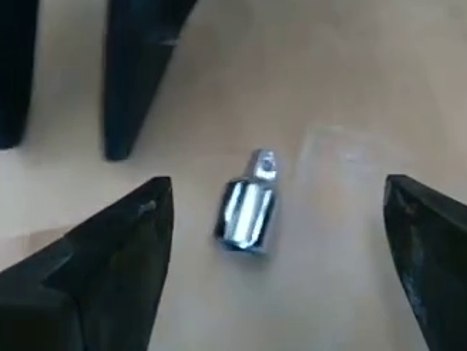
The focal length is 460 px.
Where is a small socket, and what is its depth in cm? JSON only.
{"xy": [248, 214], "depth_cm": 12.0}
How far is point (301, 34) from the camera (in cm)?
15.0
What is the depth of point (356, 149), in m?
0.129
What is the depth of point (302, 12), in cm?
15.5
